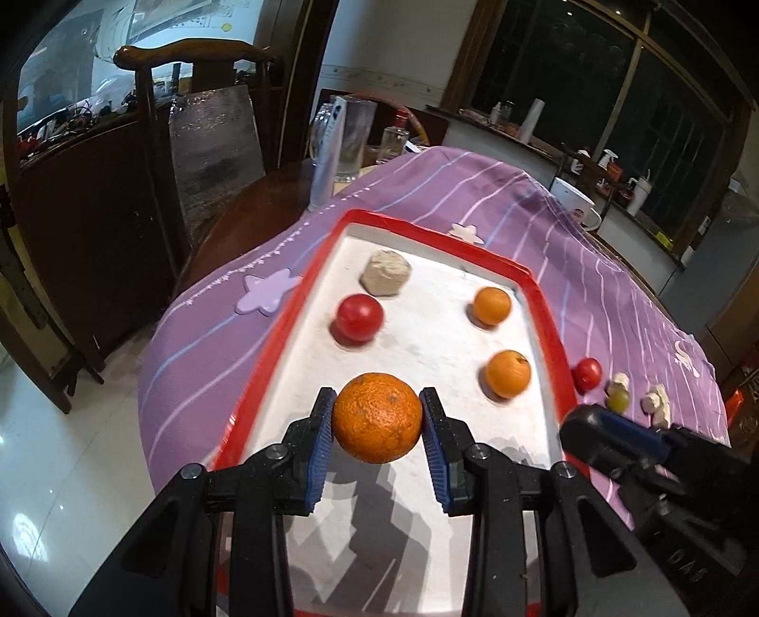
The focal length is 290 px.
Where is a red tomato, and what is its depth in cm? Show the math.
Location: (359, 318)
Opposite edges: (337, 309), (381, 326)
Size in the image = sqrt((381 - 337)^2 + (326 - 309)^2) = 47 px
True size ≈ 3.1 cm
Distance = focal length * true size / size in the image = 290 * 3.1 / 47 = 19.1 cm
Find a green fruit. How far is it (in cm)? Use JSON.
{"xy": [617, 401], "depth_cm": 20.2}
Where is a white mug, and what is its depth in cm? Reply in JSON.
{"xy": [570, 198], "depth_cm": 45.7}
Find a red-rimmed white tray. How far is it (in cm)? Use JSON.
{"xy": [378, 547], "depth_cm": 11.3}
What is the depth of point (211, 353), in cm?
18.9
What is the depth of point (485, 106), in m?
1.239
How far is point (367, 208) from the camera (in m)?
0.337
